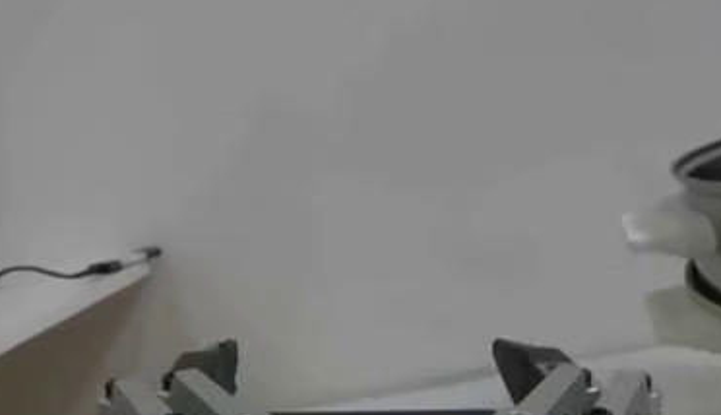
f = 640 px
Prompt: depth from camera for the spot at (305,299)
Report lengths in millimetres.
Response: approximately 722 mm

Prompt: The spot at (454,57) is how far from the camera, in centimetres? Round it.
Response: approximately 66 cm

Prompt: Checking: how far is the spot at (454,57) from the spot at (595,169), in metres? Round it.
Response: approximately 0.18 m

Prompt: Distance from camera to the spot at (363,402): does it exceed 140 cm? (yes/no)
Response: no

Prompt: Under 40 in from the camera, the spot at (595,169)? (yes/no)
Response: yes

